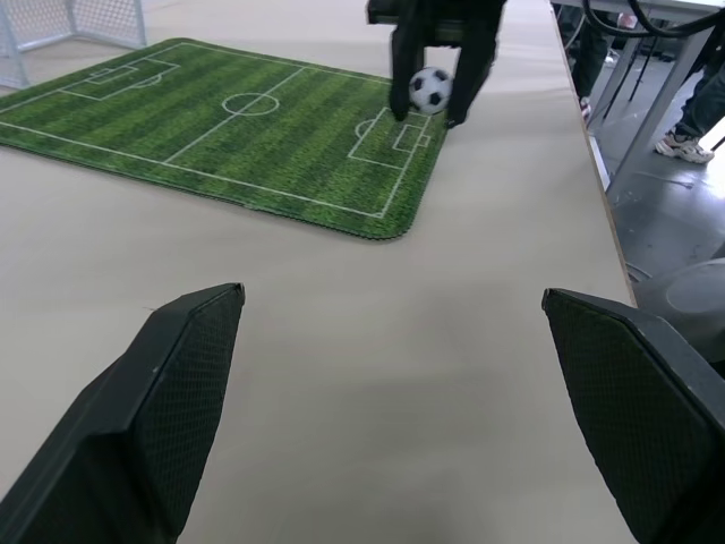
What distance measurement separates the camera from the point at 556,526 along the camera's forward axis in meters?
0.10

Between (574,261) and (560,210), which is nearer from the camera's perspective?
(574,261)

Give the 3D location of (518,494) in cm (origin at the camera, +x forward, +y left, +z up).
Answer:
(10.2, -3.6, -5.1)

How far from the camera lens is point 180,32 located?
1.241ft

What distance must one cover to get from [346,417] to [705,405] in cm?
7.7

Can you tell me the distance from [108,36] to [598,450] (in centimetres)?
40.6

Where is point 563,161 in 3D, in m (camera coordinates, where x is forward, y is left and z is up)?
(0.243, -0.110, 0.061)

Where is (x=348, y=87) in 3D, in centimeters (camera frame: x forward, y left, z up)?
(30.0, 0.9, 12.4)

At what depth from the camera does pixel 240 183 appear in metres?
0.19

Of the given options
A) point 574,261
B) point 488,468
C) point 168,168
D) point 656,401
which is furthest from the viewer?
point 168,168

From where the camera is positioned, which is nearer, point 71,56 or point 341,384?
point 341,384

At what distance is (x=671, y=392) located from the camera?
0.203 feet

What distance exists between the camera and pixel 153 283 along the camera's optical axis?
14.7 centimetres

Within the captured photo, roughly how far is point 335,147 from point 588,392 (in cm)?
17.8

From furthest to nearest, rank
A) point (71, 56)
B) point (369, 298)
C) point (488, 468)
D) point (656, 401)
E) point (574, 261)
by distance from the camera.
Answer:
point (71, 56) > point (574, 261) > point (369, 298) > point (488, 468) > point (656, 401)

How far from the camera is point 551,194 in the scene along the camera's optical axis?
213mm

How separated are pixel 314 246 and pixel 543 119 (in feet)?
0.66

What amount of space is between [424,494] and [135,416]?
0.226 ft

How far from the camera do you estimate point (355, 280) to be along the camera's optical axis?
155mm

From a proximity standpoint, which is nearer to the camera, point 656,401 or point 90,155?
point 656,401

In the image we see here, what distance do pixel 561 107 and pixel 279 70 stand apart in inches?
7.84

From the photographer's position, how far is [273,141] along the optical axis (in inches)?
9.01

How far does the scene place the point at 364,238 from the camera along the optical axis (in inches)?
6.85
